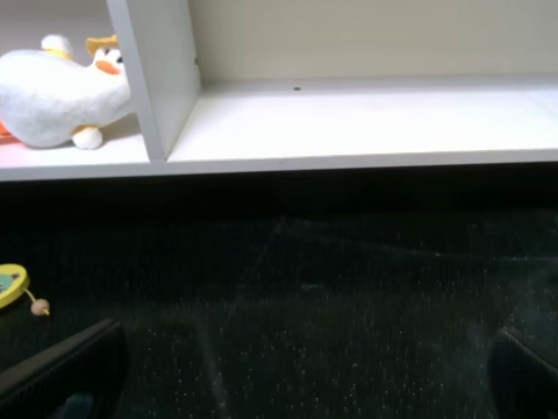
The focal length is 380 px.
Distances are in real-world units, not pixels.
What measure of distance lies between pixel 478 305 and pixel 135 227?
0.320m

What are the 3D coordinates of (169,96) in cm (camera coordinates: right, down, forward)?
(-8.9, -9.3, 32.1)

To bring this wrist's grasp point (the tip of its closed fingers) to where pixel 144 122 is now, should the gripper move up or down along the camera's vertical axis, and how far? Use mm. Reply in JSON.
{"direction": "up", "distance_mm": 96}

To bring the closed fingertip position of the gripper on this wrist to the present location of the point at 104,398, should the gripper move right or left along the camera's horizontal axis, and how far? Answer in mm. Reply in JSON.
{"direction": "left", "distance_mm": 48}

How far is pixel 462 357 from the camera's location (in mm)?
249

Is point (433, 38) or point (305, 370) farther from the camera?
point (433, 38)

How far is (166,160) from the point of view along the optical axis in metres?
0.309

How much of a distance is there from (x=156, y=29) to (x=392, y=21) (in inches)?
10.05

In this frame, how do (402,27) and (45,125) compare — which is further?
(402,27)

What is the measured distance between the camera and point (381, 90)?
0.411 meters

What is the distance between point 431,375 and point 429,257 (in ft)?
0.377

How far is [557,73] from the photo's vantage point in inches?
17.23

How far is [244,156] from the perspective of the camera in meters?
0.305

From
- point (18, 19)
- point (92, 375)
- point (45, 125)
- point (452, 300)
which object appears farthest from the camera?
point (18, 19)

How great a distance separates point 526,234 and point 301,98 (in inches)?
10.27

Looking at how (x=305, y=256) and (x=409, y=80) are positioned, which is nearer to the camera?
(x=305, y=256)

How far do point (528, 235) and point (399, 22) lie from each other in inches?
10.35

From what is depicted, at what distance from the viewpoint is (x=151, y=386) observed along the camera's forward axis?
0.250 metres

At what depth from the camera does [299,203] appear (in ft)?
1.338

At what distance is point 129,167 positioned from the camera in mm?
309

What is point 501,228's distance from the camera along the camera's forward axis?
0.355 meters

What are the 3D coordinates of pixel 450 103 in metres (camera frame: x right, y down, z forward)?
(0.176, -0.109, 0.378)

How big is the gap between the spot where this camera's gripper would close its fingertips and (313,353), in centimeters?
17.7

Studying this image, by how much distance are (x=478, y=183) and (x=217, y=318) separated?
1.064ft

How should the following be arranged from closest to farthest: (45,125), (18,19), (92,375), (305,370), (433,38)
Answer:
(92,375) → (305,370) → (45,125) → (18,19) → (433,38)

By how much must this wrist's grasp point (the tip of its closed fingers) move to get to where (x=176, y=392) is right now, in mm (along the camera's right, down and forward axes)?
(-73, 85, 147)

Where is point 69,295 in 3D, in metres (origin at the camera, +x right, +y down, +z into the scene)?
(-0.169, 0.069, 0.320)
